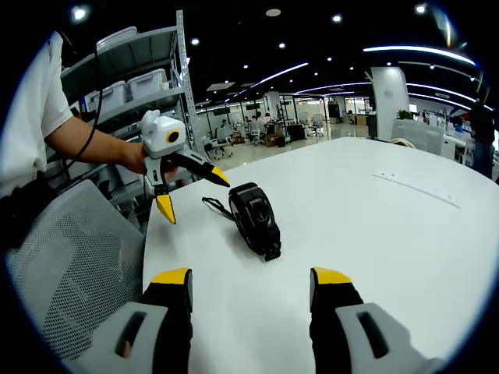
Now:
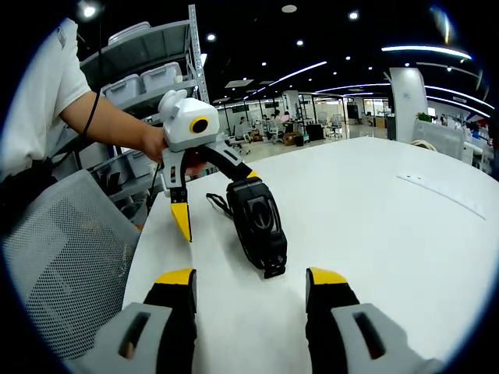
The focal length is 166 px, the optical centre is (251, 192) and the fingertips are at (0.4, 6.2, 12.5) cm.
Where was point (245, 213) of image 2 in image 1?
[248, 211]
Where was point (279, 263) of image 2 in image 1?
[275, 248]
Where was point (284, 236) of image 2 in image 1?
[277, 226]
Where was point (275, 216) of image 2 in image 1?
[270, 212]
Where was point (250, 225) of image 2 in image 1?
[252, 220]
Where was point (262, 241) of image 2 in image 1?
[262, 232]
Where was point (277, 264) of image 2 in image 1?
[274, 249]
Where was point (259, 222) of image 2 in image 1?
[259, 217]
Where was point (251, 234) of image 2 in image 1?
[253, 227]
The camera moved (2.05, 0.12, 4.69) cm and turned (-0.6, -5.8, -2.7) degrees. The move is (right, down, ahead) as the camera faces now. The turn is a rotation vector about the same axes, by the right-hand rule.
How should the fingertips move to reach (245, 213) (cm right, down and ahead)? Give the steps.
In image 1: (248, 211)
Lens distortion: small
Without the rotation = (248, 211) rotated by (0.6, 5.8, 2.7) degrees = (264, 210)
Shift in x = 264 - 245 = 19 px
Pixels from centre = 264 - 251 = 13 px
Depth = (focal length * move right - pixels from centre * move ahead) / shift = (166 * 2.05 - 13 * 4.69) / 19 = (340.3 - 60.97) / 19 = 279.33 / 19 = 14.7 cm
Right of the camera = (x - centre x) * depth / focal length = (245 - 251) * 14.7 / 166 = -0.5 cm
Down from the camera = (y - centre y) * depth / focal length = (213 - 192) * 14.7 / 166 = 1.9 cm
Offset = (right, down, depth) - fingertips = (-0.5, 1.9, 14.7) - (0.4, 6.2, 12.5) = (-0.9, -4.3, 2.2) cm
Is that point where the fingertips would close? no
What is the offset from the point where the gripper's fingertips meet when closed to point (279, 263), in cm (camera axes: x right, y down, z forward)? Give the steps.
In image 1: (275, 248)
Lens distortion: too large to triangulate
Depth by eye: about 15.4 cm
Right of the camera: about 2.8 cm
Down from the camera: about 7.2 cm
Offset = (right, down, depth) - fingertips = (2.8, 7.2, 15.4) - (0.4, 6.2, 12.5) = (2.4, 1.0, 2.9) cm
Is that point where the fingertips would close? no
